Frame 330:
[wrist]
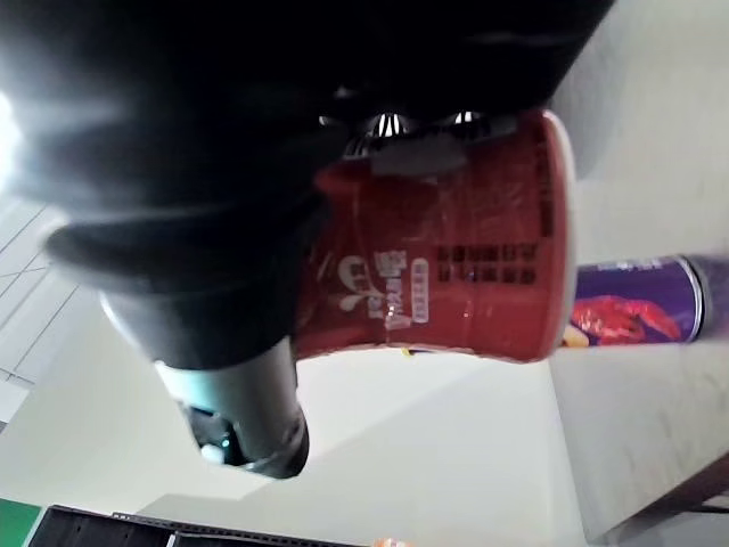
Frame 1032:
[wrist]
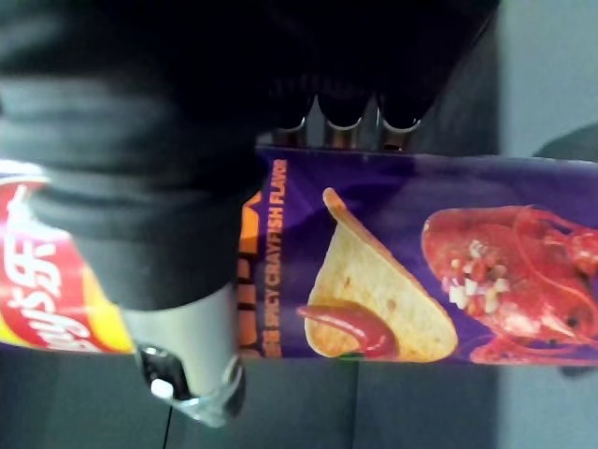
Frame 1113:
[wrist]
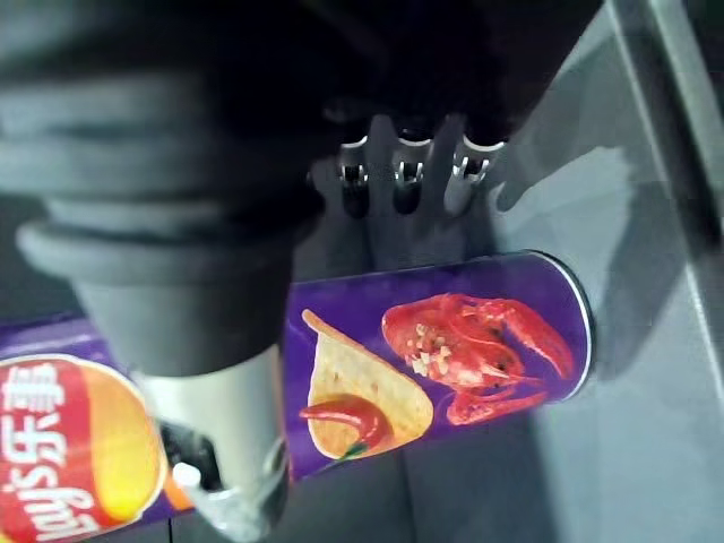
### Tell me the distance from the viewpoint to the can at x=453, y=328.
11.2 centimetres

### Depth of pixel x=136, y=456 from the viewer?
7.9 centimetres

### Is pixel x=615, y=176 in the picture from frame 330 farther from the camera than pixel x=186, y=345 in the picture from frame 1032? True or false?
true

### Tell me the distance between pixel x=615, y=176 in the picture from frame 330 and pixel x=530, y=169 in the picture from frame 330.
35.9 centimetres

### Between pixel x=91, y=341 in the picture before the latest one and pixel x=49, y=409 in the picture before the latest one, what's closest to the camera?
pixel x=91, y=341 in the picture before the latest one

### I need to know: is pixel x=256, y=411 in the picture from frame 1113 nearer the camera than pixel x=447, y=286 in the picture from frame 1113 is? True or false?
true

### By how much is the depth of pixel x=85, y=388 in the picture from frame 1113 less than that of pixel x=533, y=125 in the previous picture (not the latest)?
8.8 centimetres

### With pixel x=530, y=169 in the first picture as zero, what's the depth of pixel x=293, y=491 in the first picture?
65.3 centimetres

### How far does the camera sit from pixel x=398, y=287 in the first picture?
8.4 centimetres

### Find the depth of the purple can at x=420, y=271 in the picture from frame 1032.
7.9 centimetres

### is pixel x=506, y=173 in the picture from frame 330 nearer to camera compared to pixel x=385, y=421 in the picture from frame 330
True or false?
true

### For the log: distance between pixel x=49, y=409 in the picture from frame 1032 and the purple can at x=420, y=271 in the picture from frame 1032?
42.2 centimetres

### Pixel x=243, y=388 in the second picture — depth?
8.2 centimetres

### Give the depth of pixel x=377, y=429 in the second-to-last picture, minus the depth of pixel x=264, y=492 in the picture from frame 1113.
20.1 centimetres

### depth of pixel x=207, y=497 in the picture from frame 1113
7.4 centimetres

